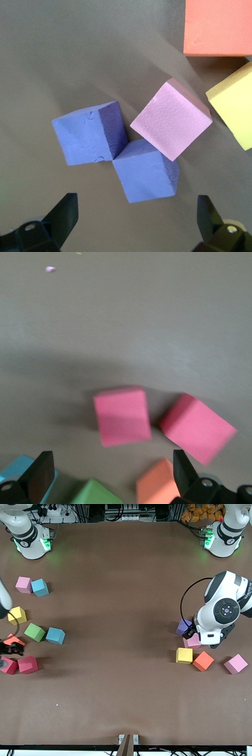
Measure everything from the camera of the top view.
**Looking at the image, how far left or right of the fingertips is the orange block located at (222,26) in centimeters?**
Right: 7.2 cm

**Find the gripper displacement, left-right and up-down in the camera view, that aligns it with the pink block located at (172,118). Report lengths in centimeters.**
Right: 3.1 cm, then up: 6.8 cm

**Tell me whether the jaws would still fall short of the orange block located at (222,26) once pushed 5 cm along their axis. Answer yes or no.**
No

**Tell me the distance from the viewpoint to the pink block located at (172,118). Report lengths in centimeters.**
Approximately 20.2 cm

